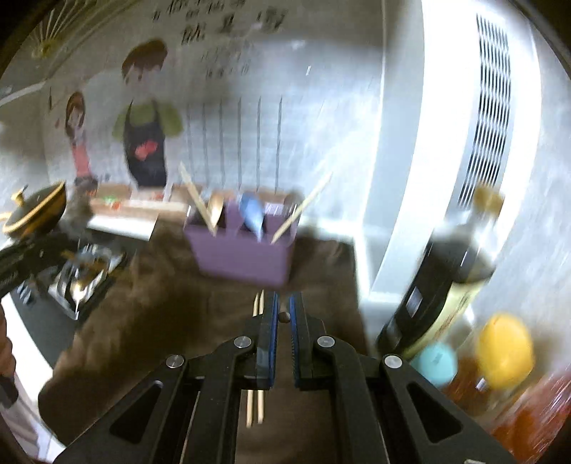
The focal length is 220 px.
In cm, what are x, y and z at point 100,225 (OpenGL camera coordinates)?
(-62.3, 5.9, -54.7)

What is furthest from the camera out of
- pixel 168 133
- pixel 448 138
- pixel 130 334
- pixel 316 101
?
pixel 168 133

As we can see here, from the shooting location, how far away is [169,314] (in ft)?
1.04

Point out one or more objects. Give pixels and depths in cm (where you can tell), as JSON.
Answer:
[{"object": "holder", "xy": [243, 250], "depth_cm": 34.7}, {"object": "yellow lid", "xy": [503, 350]}, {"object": "teal lid", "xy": [435, 361], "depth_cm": 15.4}, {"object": "chopstick end-on", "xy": [284, 317]}]

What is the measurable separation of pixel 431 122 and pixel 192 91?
0.44 m

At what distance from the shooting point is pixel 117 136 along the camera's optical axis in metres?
0.43

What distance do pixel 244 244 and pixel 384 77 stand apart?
1.264 feet

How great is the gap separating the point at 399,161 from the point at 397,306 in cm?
21.0

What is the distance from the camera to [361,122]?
0.34 meters

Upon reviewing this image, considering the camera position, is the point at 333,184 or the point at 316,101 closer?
the point at 316,101

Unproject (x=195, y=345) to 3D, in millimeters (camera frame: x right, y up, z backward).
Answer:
(-131, -152, -279)

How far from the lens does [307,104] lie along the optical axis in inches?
13.49

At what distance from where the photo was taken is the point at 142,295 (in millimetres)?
339

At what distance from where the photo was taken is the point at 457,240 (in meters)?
0.17

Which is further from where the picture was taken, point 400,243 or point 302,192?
point 302,192

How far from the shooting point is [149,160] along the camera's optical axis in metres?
0.46

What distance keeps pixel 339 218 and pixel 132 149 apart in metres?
0.57

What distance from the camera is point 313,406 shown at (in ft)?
0.70
